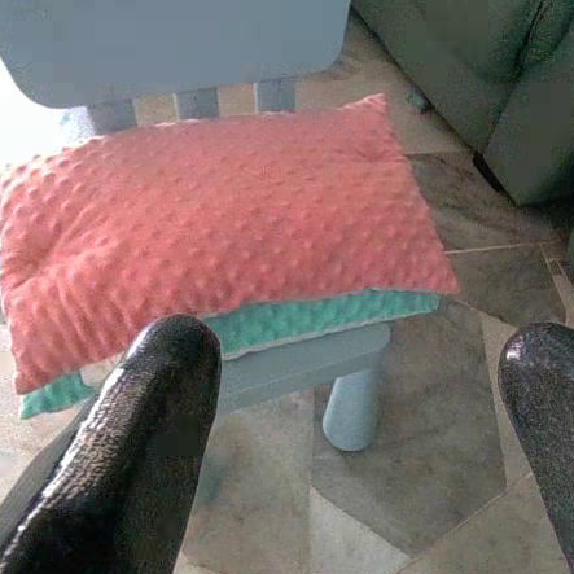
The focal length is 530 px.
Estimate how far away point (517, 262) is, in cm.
107.4
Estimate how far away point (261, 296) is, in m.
0.47
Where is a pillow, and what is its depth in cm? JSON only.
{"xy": [209, 217], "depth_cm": 45.2}
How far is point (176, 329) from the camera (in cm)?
9.1
